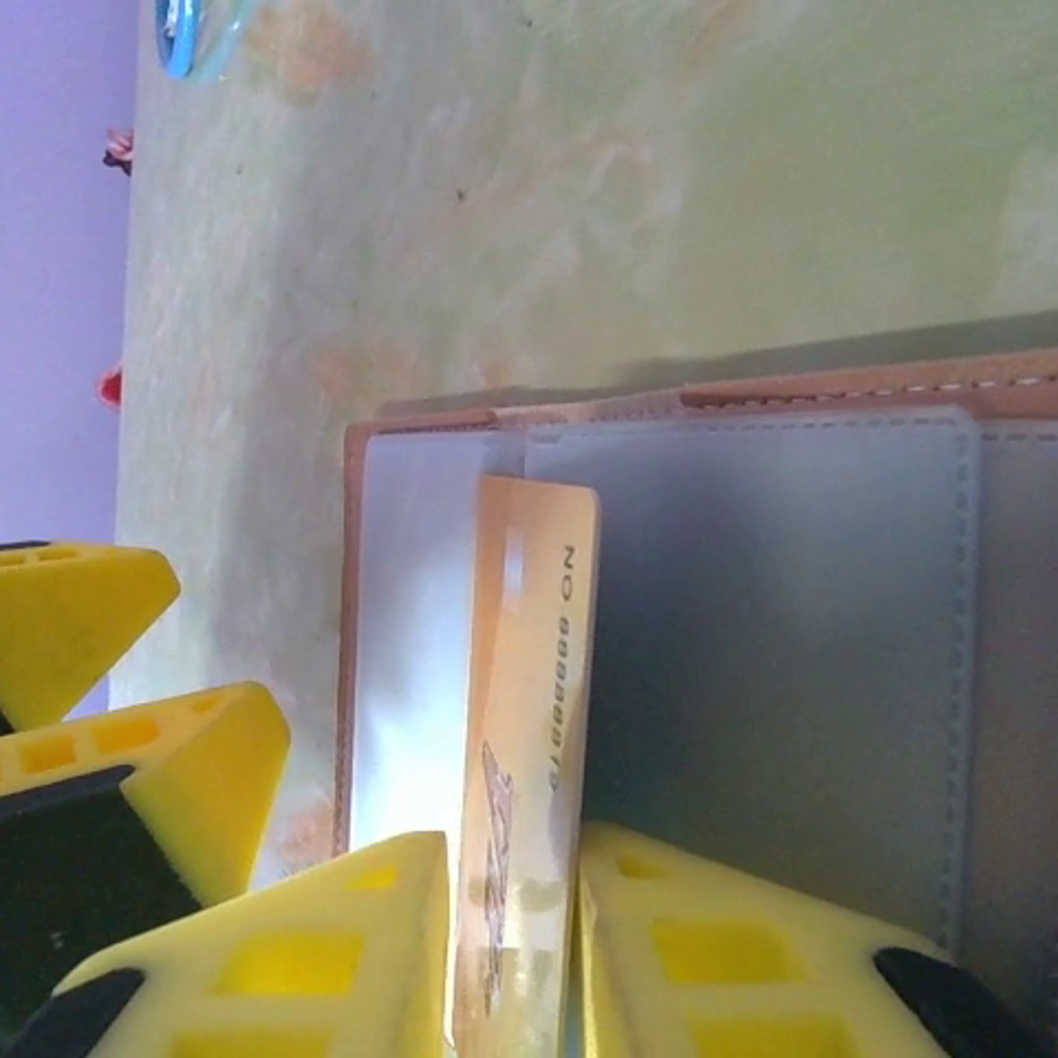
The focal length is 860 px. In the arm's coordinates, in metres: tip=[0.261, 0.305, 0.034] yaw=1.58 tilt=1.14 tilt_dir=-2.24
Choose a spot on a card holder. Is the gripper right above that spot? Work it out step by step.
Card holder: pixel (772, 664)
Spot straight below the gripper: (520, 864)
Offset right in the picture ≈ 0.020 m
Offset up in the picture ≈ 0.021 m
Picture right, in the arm's axes = (cos(yaw), sin(yaw)) = (cos(1.58), sin(1.58)) = (-0.009, 1.000)
Picture up, in the arm's axes = (-sin(yaw), cos(yaw)) = (-1.000, -0.009)
Move = offset right × picture right + offset up × picture up = 0.020 × (-0.009, 1.000) + 0.021 × (-1.000, -0.009) = (-0.021, 0.020) m
Target = tip + move = (0.261, 0.305) + (-0.021, 0.020) = (0.240, 0.325) m
Length of the move = √((-0.021)² + 0.020²) = 0.029 m
Lined up (within 0.02 m)? 0.029 ≥ 0.02, so no
